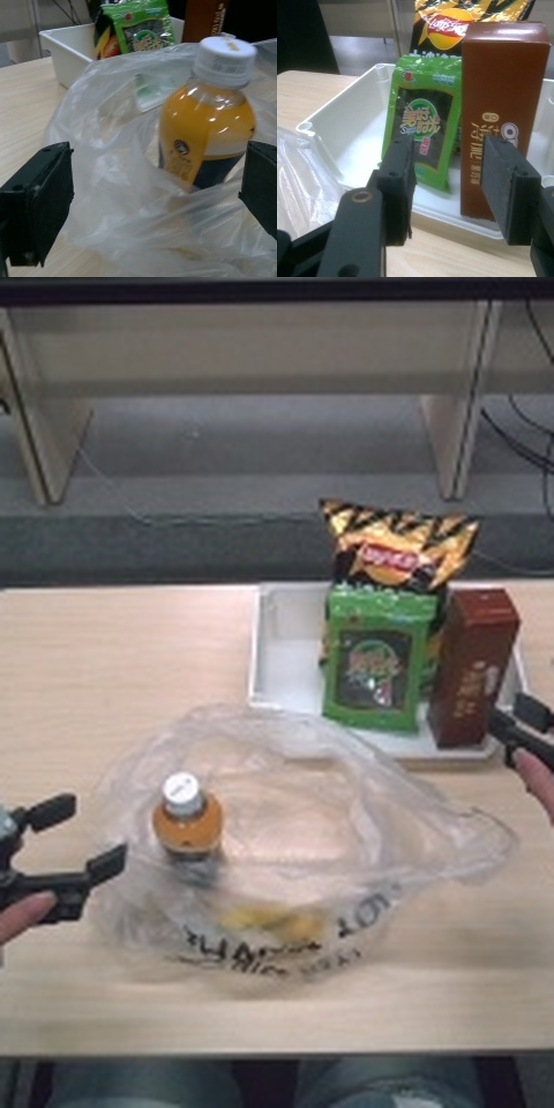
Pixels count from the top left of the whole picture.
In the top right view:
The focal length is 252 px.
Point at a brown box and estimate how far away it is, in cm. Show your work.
Pixel: (505, 98)
Edges: (461, 119), (533, 121)
Size in pixels = √((533 - 461)² + (121 - 119)²) = 72 px
Actual size ≈ 5.2 cm
Depth = focal length × actual size / size in pixels = 252 × 5.2 / 72 = 18.2 cm
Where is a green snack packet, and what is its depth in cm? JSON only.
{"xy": [426, 133], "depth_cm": 29.8}
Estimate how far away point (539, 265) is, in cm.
6.9
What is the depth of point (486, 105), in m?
0.181
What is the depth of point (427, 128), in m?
0.297
